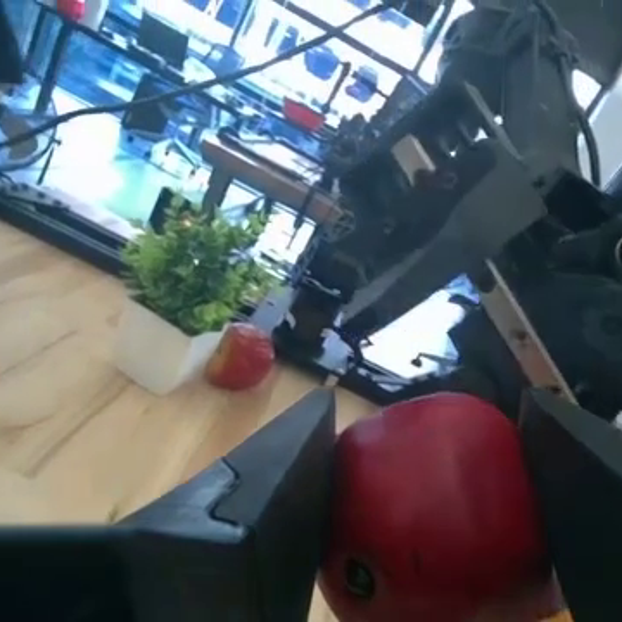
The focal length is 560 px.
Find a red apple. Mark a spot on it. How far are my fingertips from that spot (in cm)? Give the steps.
Where the fingertips would meet: at (437, 414), depth ≈ 11.0 cm
Red apple: at (241, 361), depth ≈ 52.0 cm
Ahead = object depth - fingertip depth = 52.0 - 11.0 = 41.0 cm
Right of the fingertips ≈ -14.4 cm
Down from the fingertips ≈ 2.3 cm
Straight-line distance = √(ahead² + right² + down²) = √(41.0² + (-14.4)² + 2.3²) = 43.5 cm
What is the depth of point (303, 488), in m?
0.076
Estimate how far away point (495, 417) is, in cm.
10.4
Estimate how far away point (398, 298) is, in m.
0.132
